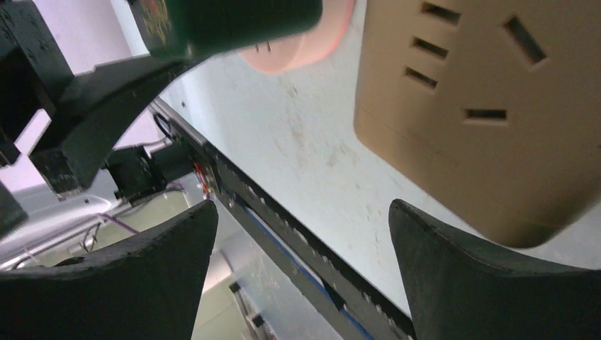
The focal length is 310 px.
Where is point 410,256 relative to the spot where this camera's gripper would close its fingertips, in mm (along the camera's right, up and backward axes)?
(42, -15, 32)

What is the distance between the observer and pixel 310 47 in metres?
0.156

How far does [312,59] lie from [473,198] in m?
0.129

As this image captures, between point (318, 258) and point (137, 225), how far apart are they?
0.761 metres

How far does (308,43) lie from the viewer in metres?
0.153

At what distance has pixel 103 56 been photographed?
2.138 feet

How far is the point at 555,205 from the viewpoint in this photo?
54 millimetres

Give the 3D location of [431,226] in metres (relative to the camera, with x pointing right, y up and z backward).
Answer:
(0.044, -0.019, -0.104)

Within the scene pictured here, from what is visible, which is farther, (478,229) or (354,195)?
(354,195)

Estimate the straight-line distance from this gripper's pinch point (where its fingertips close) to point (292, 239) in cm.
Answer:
20.4

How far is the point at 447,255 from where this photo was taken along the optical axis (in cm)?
8.7

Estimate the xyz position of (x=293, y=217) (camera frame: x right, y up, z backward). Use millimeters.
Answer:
(-11, -50, -326)

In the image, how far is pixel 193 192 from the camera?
76.2 centimetres

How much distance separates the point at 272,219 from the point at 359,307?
0.464ft

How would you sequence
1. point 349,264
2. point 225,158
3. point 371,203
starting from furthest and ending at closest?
point 225,158 > point 349,264 > point 371,203

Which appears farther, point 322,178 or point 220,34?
point 322,178

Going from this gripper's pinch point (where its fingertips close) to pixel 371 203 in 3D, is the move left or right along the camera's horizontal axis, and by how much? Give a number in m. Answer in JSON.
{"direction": "right", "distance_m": 0.046}

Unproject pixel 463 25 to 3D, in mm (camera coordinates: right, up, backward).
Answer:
(27, 25, -51)

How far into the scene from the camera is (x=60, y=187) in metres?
0.113

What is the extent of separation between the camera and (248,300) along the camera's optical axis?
0.822 meters

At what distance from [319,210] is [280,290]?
10.66 inches

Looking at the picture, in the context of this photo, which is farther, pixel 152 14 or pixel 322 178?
pixel 322 178

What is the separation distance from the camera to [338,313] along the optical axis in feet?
1.056

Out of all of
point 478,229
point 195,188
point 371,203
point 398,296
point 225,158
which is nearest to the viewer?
point 478,229

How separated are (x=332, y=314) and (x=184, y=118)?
0.375 m

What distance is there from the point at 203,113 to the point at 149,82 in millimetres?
268

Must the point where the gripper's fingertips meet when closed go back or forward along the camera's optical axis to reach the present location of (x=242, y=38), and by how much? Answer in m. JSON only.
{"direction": "back", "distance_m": 0.045}
